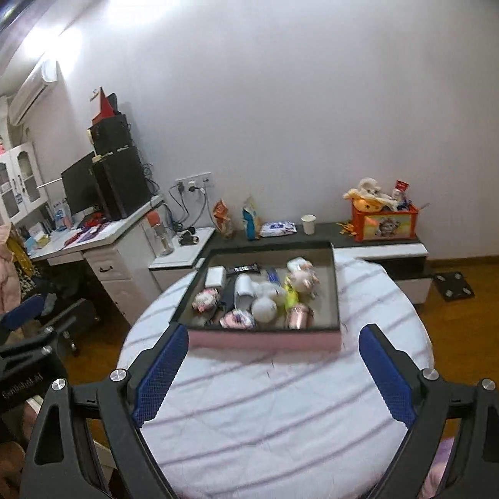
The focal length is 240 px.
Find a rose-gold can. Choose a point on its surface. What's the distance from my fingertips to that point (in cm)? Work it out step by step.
Where the fingertips would meet: at (273, 328), depth ~ 12.9 cm
Rose-gold can: at (300, 316), depth ~ 35.6 cm
Forward = object depth - fingertip depth = 35.6 - 12.9 = 22.7 cm
Right of the fingertips ~ 4.3 cm
Down from the fingertips ~ 4.4 cm
Distance = sqrt(forward**2 + right**2 + down**2) = sqrt(22.7**2 + 4.3**2 + 4.4**2) = 23.5 cm
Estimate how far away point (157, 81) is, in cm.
93.7
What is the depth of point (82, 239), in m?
1.03
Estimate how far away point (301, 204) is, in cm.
131.8
